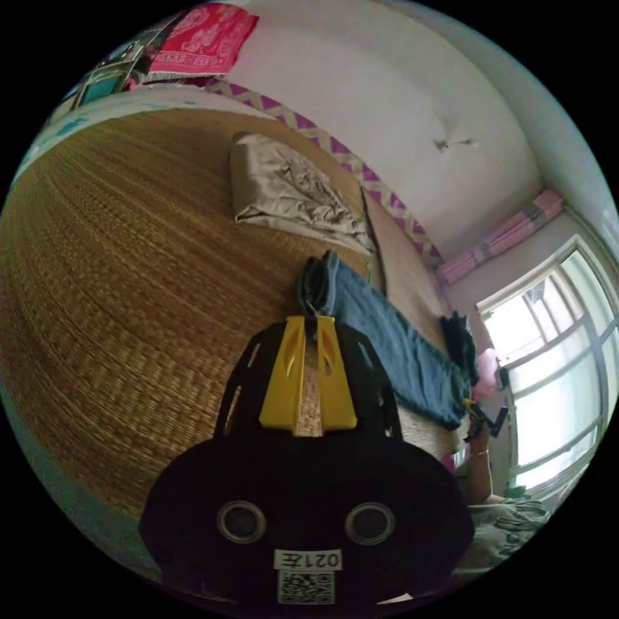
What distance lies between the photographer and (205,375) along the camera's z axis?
5.51 inches

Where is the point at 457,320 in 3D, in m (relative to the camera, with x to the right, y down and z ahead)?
(0.800, 0.025, 0.829)

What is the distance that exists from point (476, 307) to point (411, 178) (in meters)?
1.477

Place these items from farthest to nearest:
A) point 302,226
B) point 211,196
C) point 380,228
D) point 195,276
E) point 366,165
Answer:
point 366,165 → point 380,228 → point 302,226 → point 211,196 → point 195,276

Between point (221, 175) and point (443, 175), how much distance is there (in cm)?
210.1

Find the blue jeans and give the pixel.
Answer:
(393, 348)

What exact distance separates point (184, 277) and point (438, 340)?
927mm

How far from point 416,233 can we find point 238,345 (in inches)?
88.80

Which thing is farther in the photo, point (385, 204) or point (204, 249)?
point (385, 204)

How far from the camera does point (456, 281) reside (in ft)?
5.667

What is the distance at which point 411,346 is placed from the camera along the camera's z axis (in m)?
0.456

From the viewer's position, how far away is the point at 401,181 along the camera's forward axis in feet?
4.594

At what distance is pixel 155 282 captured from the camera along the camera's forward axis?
0.139m

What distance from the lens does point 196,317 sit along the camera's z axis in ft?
0.515

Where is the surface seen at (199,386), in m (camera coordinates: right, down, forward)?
(-0.099, 0.061, 0.133)

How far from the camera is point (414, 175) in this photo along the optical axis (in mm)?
1313

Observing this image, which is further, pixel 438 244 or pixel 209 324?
pixel 438 244

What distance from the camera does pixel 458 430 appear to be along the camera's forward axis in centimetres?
51.3
